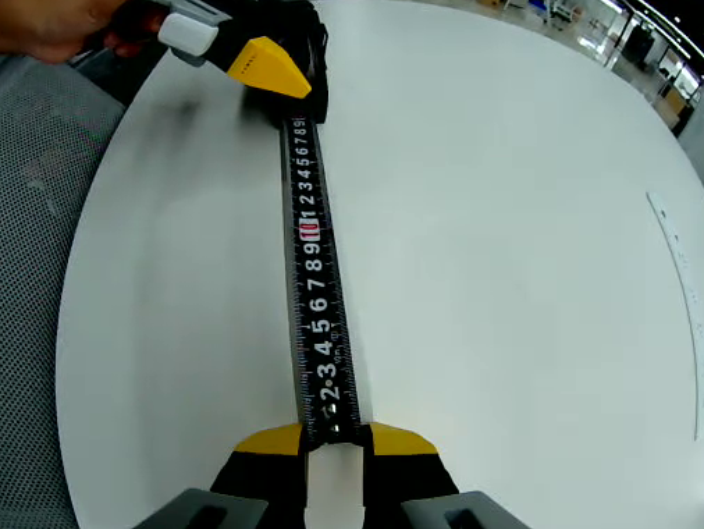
A gripper closing on the tape measure needs an opening of about 22 millimetres.
From the viewpoint of this photo, the tape measure is 119 millimetres away.
